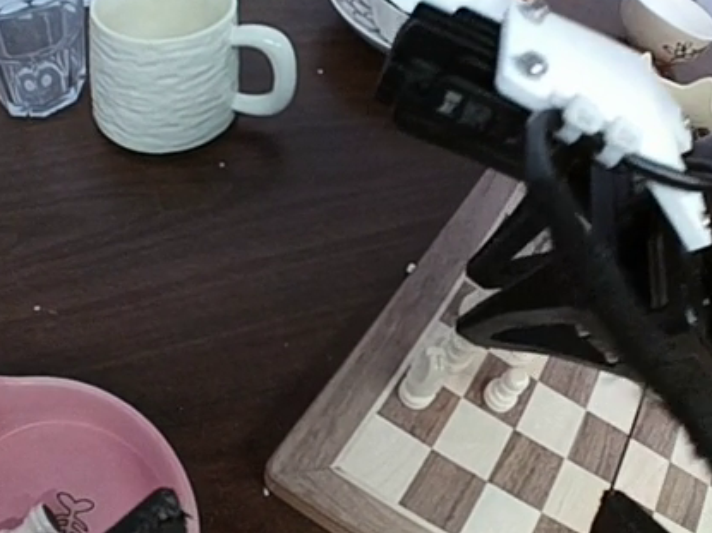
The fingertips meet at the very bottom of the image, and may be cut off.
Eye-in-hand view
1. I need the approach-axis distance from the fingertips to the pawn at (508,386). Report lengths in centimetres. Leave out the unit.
14.5
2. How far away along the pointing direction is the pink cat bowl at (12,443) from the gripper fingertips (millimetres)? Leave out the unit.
88
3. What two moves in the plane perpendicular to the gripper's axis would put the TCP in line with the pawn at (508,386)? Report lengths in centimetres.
right 5.6 / down 9.0
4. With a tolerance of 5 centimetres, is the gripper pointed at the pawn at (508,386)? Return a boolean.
False
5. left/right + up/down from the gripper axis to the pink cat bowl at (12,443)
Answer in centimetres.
left 17.0 / down 8.9
